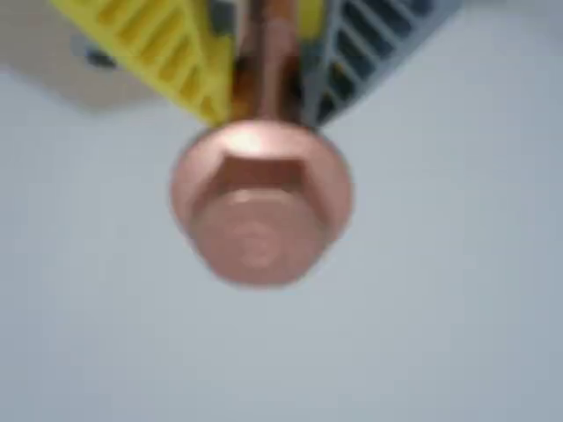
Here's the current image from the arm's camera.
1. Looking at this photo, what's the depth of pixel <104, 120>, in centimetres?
31.6 cm.
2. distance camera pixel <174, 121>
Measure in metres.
0.318 m.
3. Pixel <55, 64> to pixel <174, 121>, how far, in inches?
3.7 in.
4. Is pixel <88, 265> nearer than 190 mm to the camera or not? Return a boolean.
False
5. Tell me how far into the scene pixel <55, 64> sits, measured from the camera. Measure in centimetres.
30.0 cm.
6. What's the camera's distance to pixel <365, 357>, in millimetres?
389 mm.
